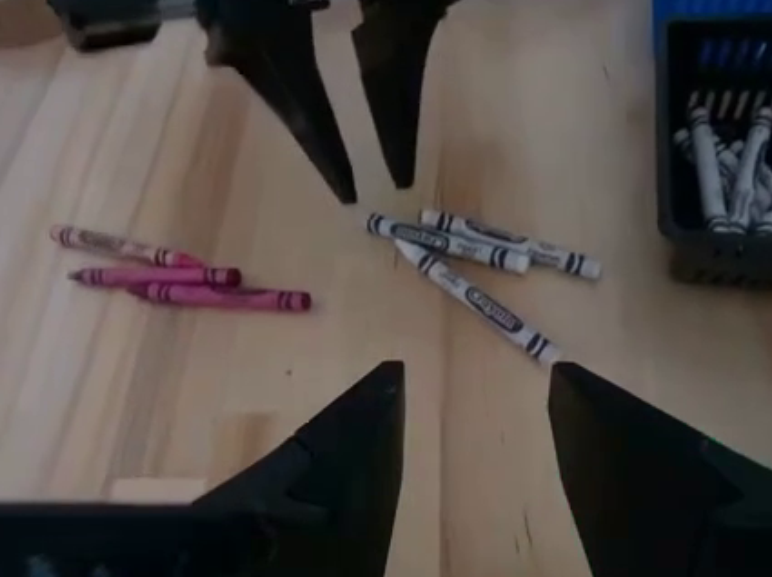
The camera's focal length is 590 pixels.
With col = 1 - int(2 * x / width), which index would the silvery grey crayon near (x=547, y=256) get, column 1 or column 0? Column 0.
From which side of the photo should a sideways-moving cover start so that the silvery grey crayon near (x=547, y=256) stays visible longer than the maroon crayon near (x=180, y=294), right or left? Left.
Sweeping right in the camera image, does the gripper travel away from or toward the maroon crayon near (x=180, y=294)? Away from.
